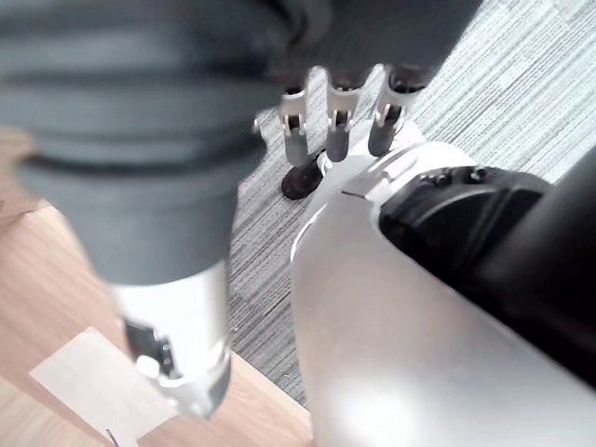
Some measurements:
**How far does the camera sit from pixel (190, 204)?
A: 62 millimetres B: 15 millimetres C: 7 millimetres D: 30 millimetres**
A

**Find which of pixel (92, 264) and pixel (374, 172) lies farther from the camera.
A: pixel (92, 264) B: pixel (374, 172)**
B

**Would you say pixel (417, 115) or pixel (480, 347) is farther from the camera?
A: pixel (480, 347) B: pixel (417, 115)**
B

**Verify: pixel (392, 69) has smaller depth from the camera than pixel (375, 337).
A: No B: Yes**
A

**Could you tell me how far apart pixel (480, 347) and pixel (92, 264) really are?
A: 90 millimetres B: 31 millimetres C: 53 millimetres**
A

